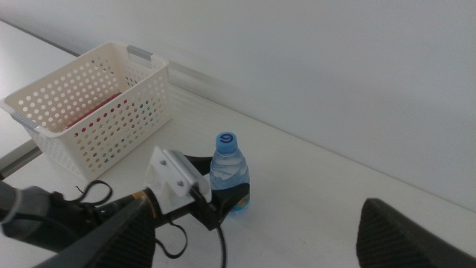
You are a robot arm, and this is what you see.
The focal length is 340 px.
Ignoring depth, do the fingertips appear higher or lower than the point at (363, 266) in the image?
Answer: higher
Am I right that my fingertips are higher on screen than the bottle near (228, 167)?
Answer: no
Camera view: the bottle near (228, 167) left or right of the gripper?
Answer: left
